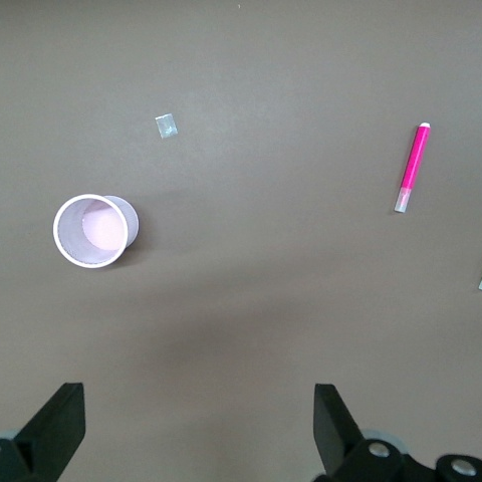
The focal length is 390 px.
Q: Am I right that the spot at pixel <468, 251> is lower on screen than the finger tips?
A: no
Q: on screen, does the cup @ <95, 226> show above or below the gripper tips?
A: above
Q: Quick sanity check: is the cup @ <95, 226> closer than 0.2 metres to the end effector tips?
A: no
